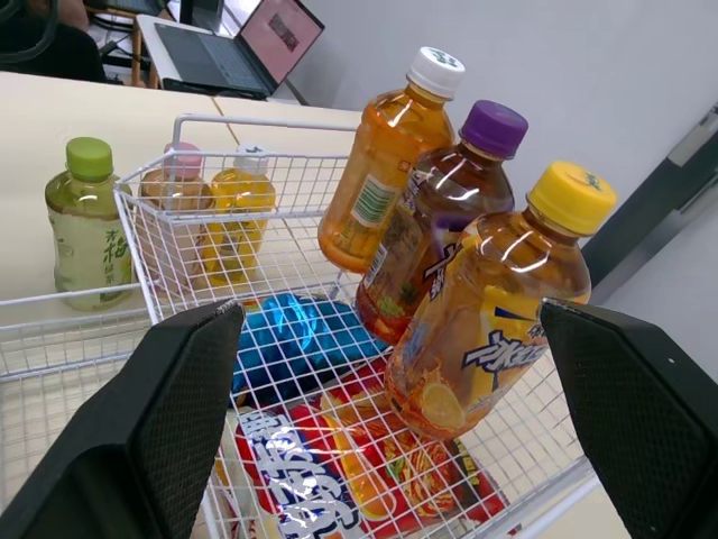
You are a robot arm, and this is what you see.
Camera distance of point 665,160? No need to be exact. About 0.65 m
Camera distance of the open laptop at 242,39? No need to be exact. About 1.24 m
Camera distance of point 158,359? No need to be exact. About 0.07 m
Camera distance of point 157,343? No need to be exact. About 0.07 m
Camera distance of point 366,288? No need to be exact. About 0.28 m
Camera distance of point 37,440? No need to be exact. About 0.30 m
